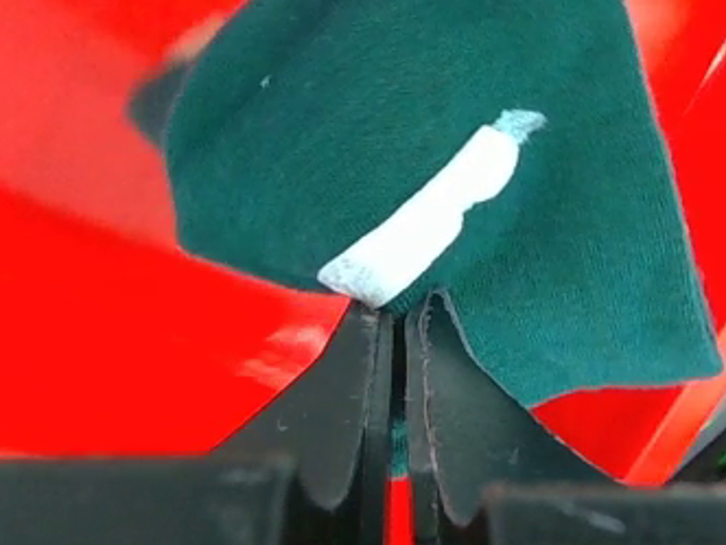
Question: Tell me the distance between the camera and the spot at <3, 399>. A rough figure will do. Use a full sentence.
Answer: From where the picture was taken, the spot at <3, 399> is about 11 inches away.

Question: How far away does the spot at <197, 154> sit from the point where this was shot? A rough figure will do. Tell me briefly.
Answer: The spot at <197, 154> is at a depth of 6 inches.

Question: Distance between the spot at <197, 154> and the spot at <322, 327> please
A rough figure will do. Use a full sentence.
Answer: The actual distance between the spot at <197, 154> and the spot at <322, 327> is close to 7 inches.

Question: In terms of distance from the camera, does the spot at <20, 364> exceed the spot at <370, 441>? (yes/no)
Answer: Yes

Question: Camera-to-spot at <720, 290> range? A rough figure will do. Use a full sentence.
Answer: The spot at <720, 290> lies at roughly 10 inches from the camera.

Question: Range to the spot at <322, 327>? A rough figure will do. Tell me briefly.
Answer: The depth of the spot at <322, 327> is 13 inches.

